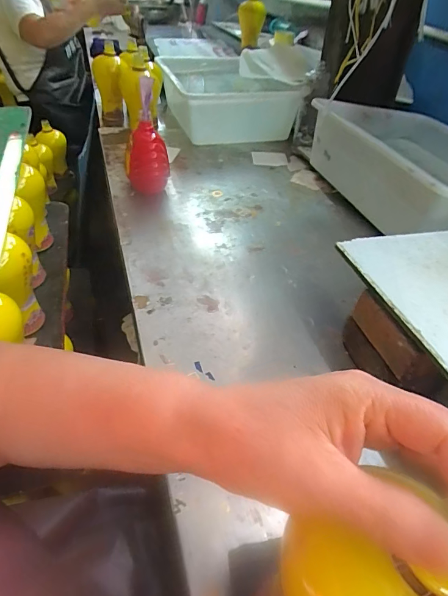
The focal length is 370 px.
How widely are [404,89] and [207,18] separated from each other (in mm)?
1872

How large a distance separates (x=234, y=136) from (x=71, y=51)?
2.544 ft

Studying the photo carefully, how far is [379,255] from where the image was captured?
0.53 metres

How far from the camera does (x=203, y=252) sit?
0.73 meters

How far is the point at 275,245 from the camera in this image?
763 millimetres

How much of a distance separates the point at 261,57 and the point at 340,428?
132.1 centimetres

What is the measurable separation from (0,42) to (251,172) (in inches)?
40.14

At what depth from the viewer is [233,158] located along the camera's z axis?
3.600 feet

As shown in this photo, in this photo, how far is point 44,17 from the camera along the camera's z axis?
1.07 meters

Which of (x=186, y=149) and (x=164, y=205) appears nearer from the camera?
(x=164, y=205)

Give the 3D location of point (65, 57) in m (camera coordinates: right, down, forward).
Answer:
(-0.617, -0.935, 1.442)

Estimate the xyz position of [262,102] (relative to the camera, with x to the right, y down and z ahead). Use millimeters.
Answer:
(109, -560, 1059)

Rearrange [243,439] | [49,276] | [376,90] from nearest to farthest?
[243,439], [49,276], [376,90]

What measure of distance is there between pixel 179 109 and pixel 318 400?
1386 millimetres

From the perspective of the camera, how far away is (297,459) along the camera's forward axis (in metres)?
0.16

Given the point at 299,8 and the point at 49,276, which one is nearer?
the point at 49,276

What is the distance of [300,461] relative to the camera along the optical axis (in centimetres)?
15.8

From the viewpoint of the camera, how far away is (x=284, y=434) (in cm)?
16.3

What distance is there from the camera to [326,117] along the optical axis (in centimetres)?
88.1

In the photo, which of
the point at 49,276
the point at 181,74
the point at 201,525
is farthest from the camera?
the point at 181,74

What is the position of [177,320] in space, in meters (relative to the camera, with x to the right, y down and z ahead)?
(-0.074, 0.036, 0.586)

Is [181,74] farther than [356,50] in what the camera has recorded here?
Yes

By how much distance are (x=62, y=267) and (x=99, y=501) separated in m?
0.52
